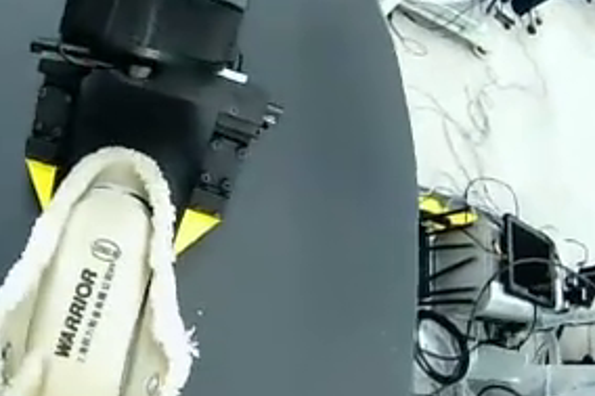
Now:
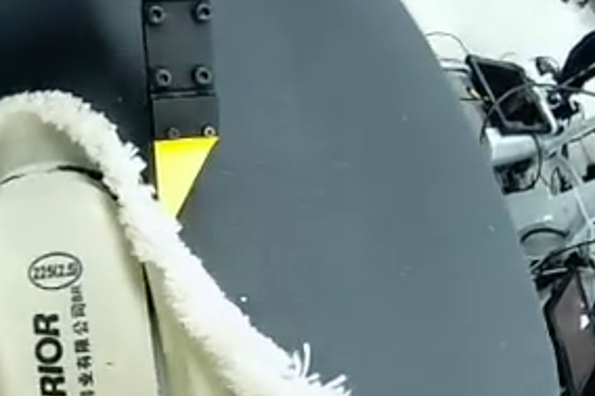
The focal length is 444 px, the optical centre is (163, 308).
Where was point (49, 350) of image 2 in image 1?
[84, 290]
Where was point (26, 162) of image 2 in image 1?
[116, 182]
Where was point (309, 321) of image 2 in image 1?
[229, 346]
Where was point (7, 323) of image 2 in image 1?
[69, 264]
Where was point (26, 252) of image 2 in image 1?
[95, 233]
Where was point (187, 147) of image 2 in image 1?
[202, 219]
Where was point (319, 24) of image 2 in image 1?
[335, 166]
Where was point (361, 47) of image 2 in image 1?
[356, 192]
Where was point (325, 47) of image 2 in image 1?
[329, 184]
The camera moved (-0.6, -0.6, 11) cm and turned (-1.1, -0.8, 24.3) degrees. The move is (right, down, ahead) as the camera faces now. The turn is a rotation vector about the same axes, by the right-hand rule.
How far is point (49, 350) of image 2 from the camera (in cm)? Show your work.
Match in image 1: (84, 290)
Lens distortion: small
Without the rotation = (84, 290) rotated by (1.1, 0.8, -24.3) degrees = (88, 315)
Shift in x = 88 − 49 = 39 px
Pixels from centre = 88 − 163 = -75 px
Depth = (focal length × move right − pixels from centre × move ahead) / shift = (444 × (-0.6) − (-75) × 11) / 39 = (-266.4 − (-825)) / 39 = 558.6 / 39 = 14.3 cm
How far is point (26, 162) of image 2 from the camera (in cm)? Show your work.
Match in image 1: (116, 182)
Lens distortion: too large to triangulate
Estimated depth ≈ 14.0 cm
